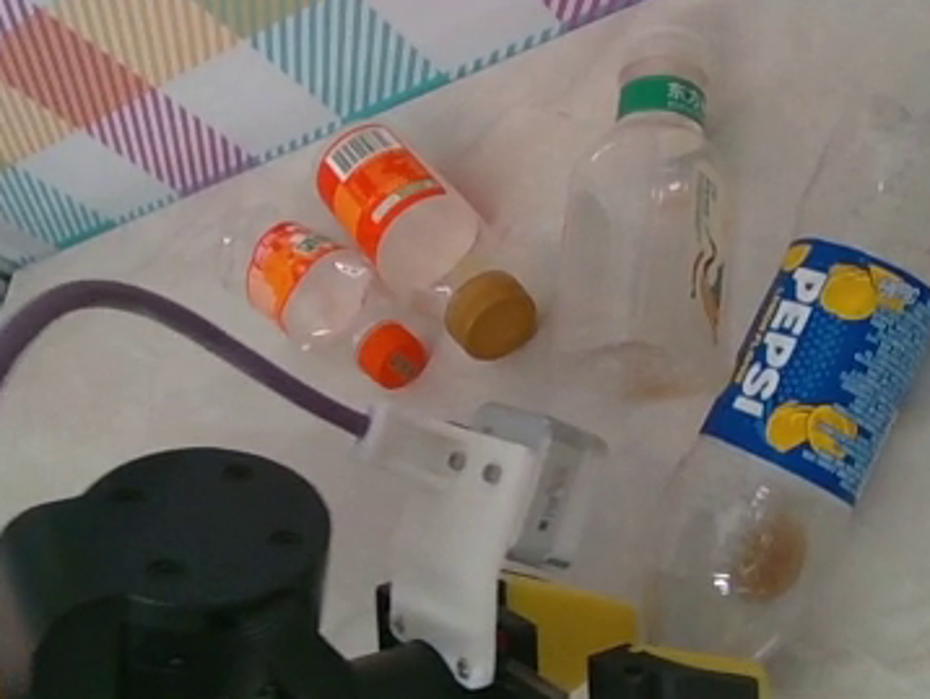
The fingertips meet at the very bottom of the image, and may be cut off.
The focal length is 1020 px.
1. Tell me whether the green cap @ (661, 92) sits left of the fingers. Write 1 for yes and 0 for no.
0
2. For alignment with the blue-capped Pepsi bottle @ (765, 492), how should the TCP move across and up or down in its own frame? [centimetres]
right: 8.9 cm and down: 13.0 cm
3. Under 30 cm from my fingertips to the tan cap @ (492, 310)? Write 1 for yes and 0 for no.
0
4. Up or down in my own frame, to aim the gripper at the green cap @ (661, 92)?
down
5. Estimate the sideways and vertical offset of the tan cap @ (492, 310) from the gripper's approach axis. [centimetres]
right: 0.1 cm and down: 13.5 cm
